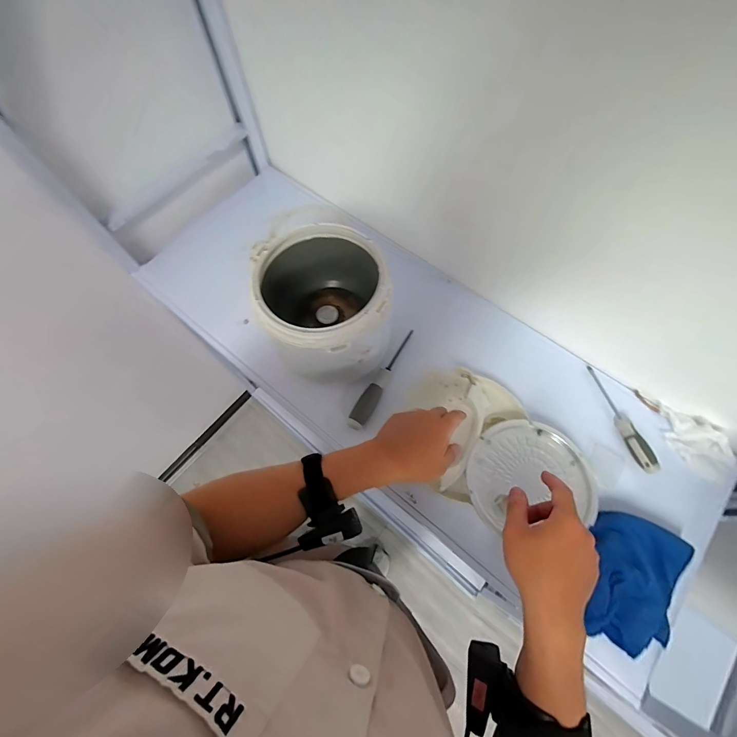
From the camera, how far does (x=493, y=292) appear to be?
2.855ft

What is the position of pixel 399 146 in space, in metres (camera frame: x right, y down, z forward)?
(0.070, -0.505, 0.825)

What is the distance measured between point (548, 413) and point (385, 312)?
35.8cm

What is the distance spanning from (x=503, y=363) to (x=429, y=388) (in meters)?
0.156

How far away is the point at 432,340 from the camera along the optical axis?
2.237ft

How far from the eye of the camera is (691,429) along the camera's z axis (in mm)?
590

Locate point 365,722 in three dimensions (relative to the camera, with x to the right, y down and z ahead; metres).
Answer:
(-0.002, 0.221, 0.227)

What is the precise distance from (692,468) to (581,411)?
0.174m

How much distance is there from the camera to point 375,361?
641 millimetres

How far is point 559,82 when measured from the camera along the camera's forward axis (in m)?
0.651

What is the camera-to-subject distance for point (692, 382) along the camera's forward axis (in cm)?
63.5

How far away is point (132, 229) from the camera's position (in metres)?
0.740

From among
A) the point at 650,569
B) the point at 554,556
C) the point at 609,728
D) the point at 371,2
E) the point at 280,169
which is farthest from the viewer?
the point at 609,728

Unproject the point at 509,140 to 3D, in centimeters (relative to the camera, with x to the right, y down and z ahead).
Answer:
(28.3, -45.8, 73.0)

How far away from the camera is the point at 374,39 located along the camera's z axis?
0.717 metres

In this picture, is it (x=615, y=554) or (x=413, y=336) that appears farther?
(x=413, y=336)

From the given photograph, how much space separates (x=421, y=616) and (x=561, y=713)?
1131 mm

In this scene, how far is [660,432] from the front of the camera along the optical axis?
0.605m

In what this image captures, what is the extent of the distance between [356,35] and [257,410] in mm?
1275

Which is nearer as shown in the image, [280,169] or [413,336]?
[413,336]

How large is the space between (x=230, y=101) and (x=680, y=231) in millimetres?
879

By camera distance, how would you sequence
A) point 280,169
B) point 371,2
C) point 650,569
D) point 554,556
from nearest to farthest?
point 554,556 → point 650,569 → point 371,2 → point 280,169

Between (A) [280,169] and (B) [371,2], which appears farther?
(A) [280,169]
